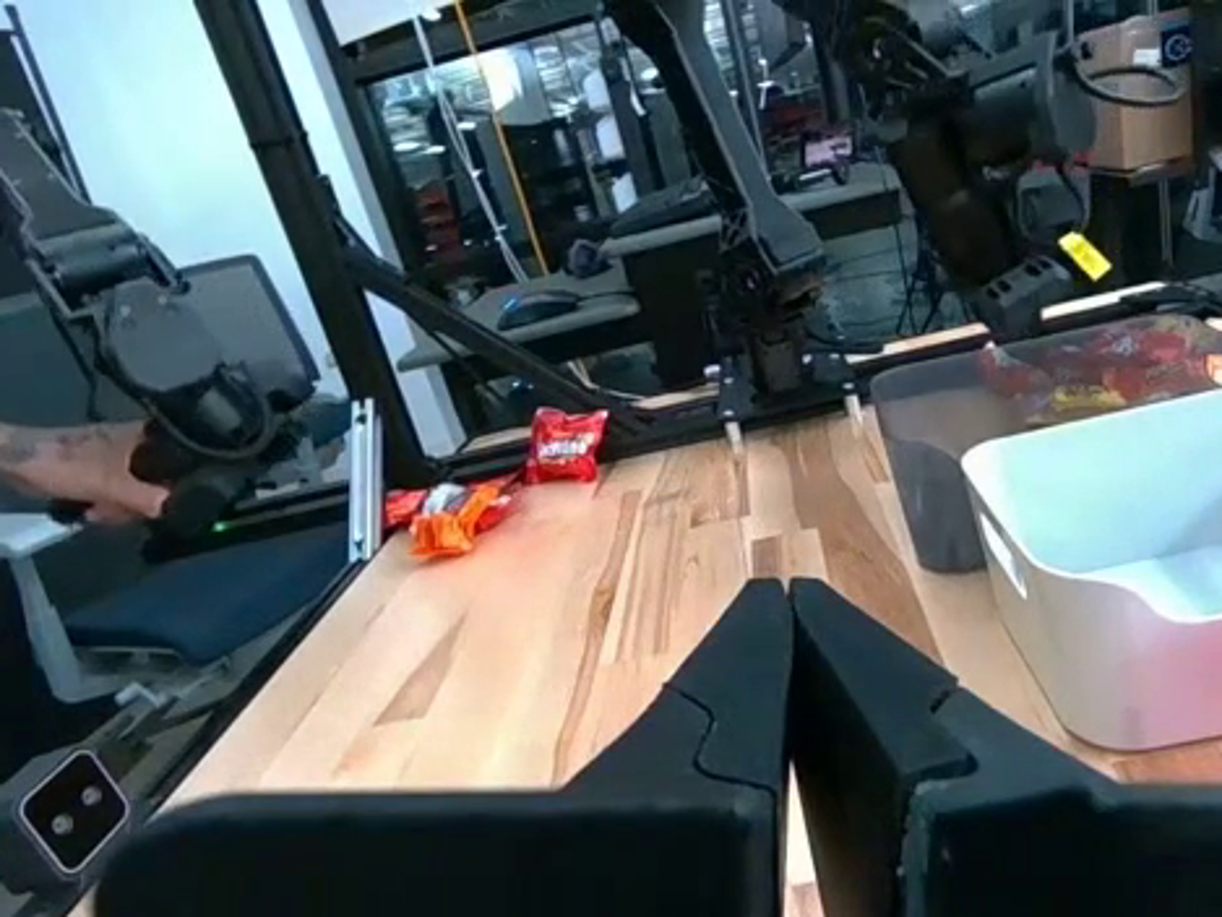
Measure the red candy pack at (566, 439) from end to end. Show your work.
Physical size ≈ 5.9 cm
Endpoints: (564, 477), (568, 414)
Size in pixels = sqrt((568 - 564)^2 + (477 - 414)^2) = 63 px
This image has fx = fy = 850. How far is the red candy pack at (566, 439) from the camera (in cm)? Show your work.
Depth = focal length * physical size / size in pixels = 850 * 5.9 / 63 = 79.6 cm
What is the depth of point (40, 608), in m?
1.462
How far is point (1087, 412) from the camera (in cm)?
57.5
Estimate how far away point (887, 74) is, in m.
0.547
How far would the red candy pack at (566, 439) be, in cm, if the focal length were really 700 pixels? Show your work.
Depth = focal length * physical size / size in pixels = 700 * 5.9 / 63 = 65.6 cm
